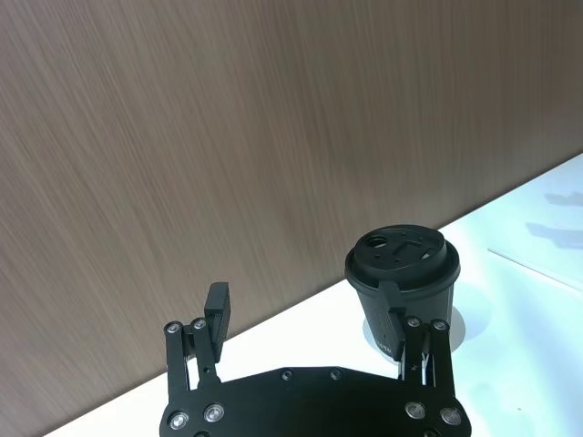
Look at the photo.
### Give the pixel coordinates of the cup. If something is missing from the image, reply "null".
(x=404, y=272)

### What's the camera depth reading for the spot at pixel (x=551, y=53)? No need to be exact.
About 496mm

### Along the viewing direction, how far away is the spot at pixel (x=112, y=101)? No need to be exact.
About 294mm

